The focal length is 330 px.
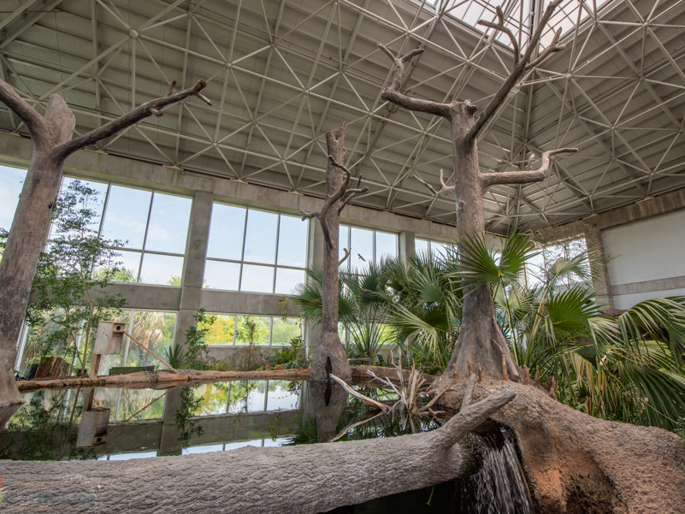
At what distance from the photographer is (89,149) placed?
10.4 meters

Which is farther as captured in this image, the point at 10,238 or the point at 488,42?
the point at 488,42

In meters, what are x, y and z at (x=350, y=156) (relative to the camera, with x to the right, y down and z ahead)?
(0.29, -3.72, 12.35)

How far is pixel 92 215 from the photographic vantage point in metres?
8.73

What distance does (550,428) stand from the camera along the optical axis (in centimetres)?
190

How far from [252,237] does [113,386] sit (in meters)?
7.30

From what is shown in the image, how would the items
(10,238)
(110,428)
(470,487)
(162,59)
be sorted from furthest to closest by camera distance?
(162,59), (10,238), (110,428), (470,487)

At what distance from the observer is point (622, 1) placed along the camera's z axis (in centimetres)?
854

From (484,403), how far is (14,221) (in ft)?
17.9

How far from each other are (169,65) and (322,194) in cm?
657

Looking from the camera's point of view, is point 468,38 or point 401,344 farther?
point 468,38

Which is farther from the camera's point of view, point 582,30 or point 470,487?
point 582,30

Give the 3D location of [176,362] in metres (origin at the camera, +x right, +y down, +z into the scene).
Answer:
(-3.86, 2.45, 7.84)

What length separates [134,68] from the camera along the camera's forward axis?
8.62 metres

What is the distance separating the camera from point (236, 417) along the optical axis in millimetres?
3476

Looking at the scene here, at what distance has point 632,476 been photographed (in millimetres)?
1608

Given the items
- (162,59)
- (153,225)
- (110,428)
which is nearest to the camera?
(110,428)

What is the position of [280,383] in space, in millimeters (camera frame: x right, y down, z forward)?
(-1227, 2537, 6722)

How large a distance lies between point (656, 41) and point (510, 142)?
4.72 metres

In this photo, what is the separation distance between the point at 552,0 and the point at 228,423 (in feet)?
16.6

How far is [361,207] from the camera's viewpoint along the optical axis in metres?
14.4

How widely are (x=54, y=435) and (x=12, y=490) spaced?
6.45ft

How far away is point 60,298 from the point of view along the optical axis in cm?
785
